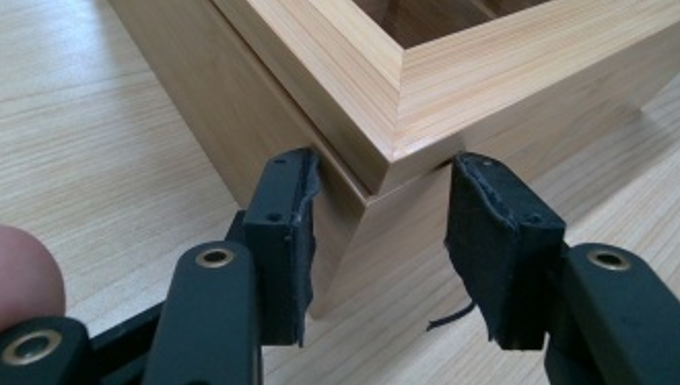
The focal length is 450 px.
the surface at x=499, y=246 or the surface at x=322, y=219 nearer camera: The surface at x=499, y=246
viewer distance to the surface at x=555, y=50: 0.108 m
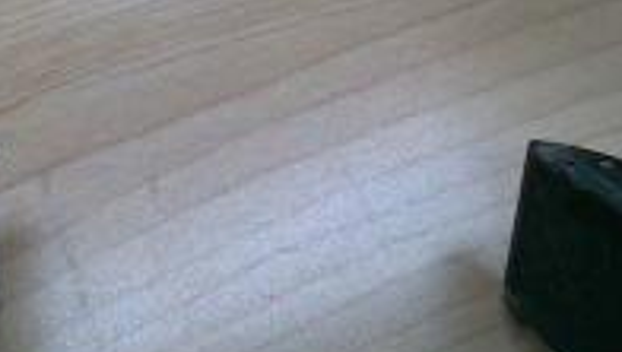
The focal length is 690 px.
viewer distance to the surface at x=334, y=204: 0.112 m
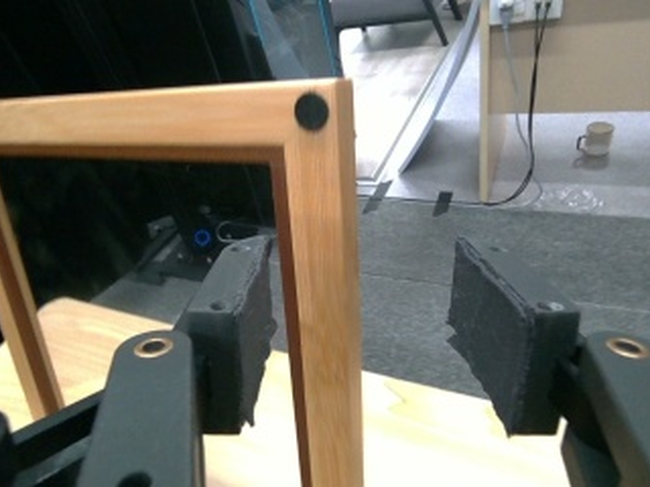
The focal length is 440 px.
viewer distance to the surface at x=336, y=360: 0.144 m
